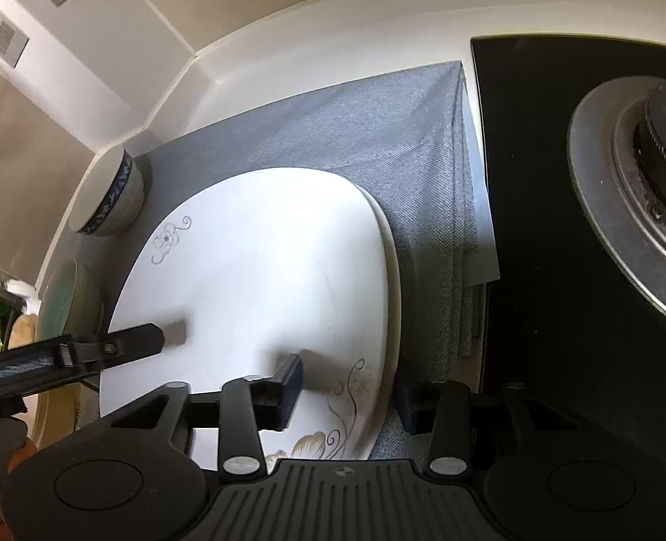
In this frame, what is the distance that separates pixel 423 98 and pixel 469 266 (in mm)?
153

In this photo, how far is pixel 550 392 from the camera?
139 mm

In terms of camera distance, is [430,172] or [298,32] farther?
[298,32]

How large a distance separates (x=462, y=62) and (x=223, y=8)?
32.6cm

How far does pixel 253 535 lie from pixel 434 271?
0.537 ft

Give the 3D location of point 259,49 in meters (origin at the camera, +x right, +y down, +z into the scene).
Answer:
(-0.104, -0.305, 0.410)

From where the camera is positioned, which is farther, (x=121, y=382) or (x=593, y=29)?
(x=593, y=29)

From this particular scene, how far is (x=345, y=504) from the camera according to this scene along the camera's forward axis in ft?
0.154

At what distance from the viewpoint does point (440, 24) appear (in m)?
0.307

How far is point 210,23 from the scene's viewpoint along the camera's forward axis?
38.0 centimetres

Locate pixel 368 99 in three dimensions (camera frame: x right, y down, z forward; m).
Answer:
(0.029, -0.146, 0.275)

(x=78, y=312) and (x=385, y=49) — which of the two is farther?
(x=385, y=49)

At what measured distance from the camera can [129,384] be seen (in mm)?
189

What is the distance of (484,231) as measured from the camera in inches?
7.16

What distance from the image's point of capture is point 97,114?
1.185ft

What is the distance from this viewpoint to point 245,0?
1.144 feet

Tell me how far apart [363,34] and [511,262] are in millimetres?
338

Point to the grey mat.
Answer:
[349, 136]
